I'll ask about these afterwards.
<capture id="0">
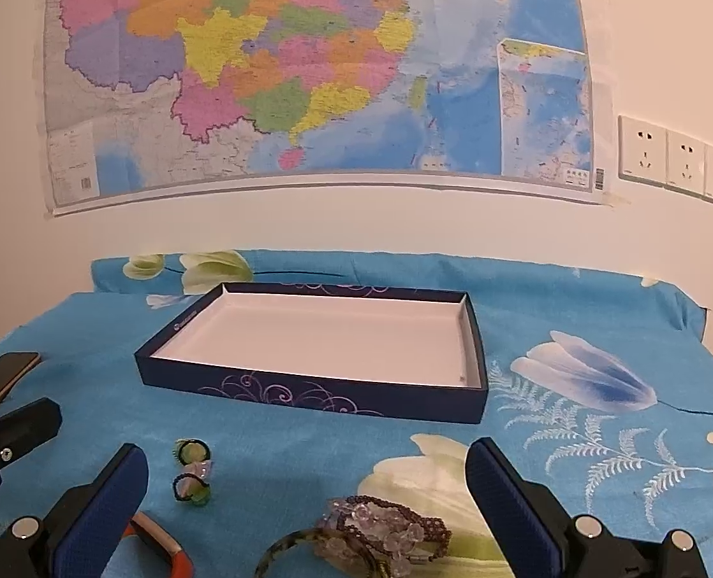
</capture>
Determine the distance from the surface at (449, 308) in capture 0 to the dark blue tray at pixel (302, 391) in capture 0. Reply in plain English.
Roughly 21.6 centimeters in a straight line.
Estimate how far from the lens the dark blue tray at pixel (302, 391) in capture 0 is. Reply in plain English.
Around 28.3 centimeters.
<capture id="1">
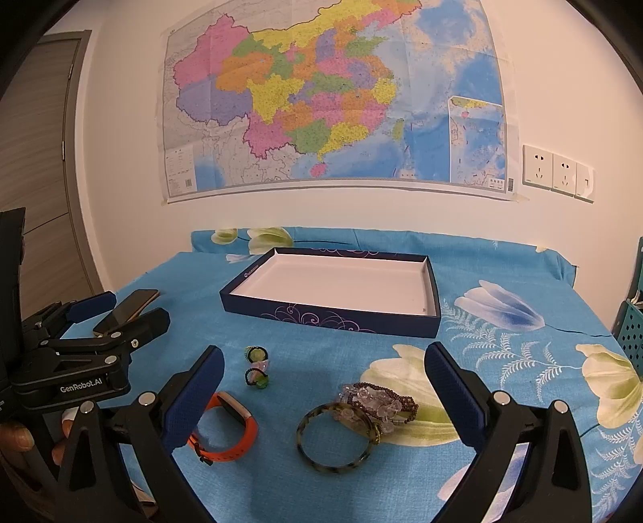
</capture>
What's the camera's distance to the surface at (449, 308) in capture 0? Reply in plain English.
Maybe 43.3 centimeters.
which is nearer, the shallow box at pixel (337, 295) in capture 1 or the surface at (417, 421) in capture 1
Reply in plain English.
The surface at (417, 421) in capture 1, it seems.
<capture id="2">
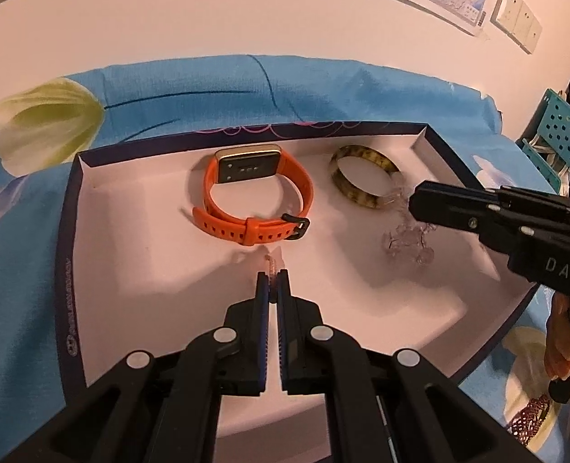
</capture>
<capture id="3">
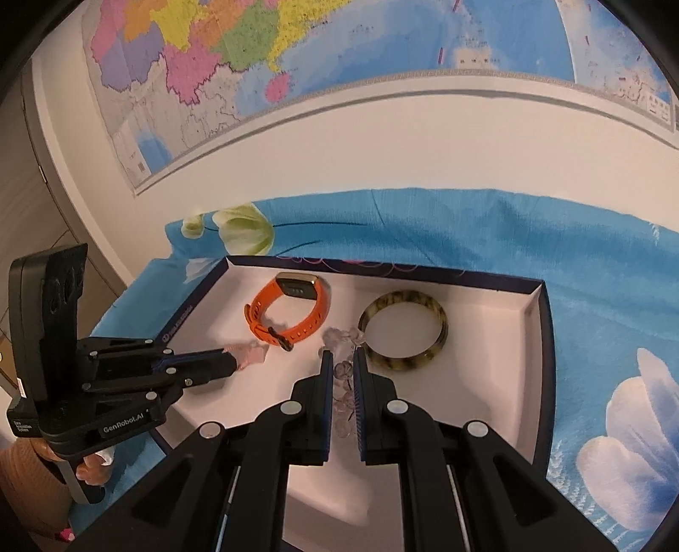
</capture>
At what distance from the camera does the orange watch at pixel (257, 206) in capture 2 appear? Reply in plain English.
Close to 17.1 centimeters.
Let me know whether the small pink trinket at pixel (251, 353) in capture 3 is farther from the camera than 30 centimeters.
no
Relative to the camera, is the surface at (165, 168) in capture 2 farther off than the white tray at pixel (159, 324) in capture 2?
yes
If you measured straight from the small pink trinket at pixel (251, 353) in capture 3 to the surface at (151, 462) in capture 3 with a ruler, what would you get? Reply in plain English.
~13.9 centimeters
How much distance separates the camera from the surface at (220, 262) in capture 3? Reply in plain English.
Approximately 26.3 centimeters.
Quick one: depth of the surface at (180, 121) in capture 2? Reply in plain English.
Close to 21.5 centimeters.
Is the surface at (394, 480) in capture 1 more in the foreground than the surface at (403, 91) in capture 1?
yes
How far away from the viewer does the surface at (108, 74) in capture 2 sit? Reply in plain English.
The surface at (108, 74) in capture 2 sits about 16.6 centimeters away.
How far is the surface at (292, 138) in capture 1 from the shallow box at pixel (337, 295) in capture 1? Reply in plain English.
About 36.0 centimeters apart.
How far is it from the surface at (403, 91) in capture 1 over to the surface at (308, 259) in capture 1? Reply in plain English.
Somewhere around 39.7 centimeters.
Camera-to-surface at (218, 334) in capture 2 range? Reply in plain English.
8.1 centimeters, roughly.
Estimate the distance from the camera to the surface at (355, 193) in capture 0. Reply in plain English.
I'd say 51.3 centimeters.
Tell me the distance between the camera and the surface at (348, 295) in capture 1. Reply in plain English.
Depth: 36.7 centimeters.
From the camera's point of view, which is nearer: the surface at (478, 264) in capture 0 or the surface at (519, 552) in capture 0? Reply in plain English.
The closer one is the surface at (519, 552) in capture 0.
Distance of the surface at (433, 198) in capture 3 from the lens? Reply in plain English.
Depth: 21.7 centimeters.
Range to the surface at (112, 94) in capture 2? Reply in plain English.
17.5 centimeters, roughly.
